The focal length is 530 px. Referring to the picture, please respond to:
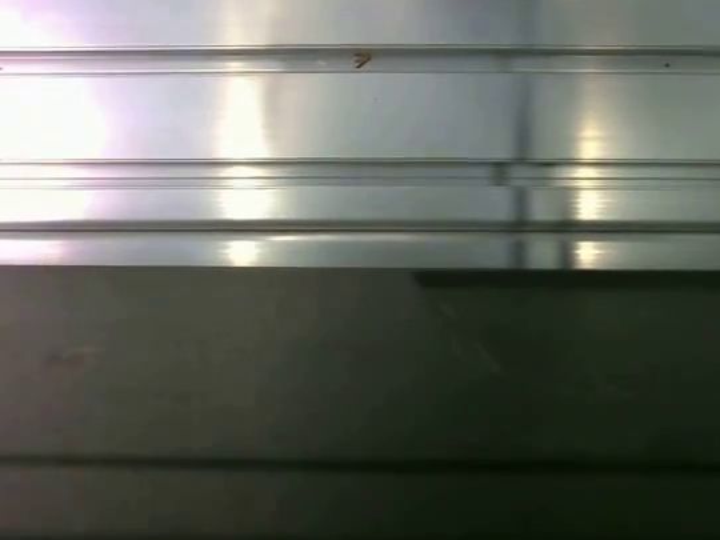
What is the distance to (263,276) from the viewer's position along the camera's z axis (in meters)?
0.191

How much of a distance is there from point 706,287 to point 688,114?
0.243ft

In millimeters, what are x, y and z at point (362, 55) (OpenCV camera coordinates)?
(1, -81, 197)

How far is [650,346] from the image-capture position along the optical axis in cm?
15.6

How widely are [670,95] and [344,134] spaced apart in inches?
5.13

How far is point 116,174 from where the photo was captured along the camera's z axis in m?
0.222

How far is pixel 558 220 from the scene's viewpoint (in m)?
0.221

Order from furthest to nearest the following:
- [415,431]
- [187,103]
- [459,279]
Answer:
[187,103]
[459,279]
[415,431]

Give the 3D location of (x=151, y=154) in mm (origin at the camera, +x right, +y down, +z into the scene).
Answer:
(-85, -47, 216)

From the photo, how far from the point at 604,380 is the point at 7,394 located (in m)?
0.165

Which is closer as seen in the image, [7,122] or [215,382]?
[215,382]

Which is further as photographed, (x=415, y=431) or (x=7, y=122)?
(x=7, y=122)

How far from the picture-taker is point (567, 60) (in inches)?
7.68

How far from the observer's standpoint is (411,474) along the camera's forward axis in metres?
0.127

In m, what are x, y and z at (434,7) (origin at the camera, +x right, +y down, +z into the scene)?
(0.027, -0.097, 0.190)

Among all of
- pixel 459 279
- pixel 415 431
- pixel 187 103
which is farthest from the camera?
pixel 187 103

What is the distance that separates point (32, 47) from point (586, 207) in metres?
0.228

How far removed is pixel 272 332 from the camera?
0.164 m

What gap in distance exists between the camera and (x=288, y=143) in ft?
0.703

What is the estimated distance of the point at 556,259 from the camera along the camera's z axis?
0.639 ft

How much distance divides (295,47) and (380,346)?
0.117m

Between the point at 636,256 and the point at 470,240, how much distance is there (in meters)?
0.061

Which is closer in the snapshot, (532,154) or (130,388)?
(130,388)
